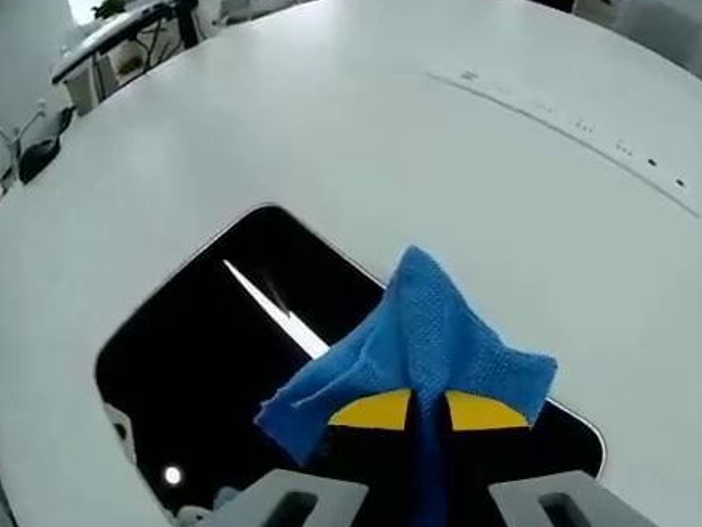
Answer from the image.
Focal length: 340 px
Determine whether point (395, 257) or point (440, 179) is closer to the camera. Point (395, 257).
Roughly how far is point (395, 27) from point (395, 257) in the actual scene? Approximately 16.2 inches.
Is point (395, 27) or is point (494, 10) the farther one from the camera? Point (494, 10).
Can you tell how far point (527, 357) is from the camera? Approximately 4.3 inches.
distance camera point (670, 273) Approximately 5.6 inches.
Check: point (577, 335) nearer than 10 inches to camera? Yes.
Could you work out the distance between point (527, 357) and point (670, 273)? Approximately 5.7 inches.
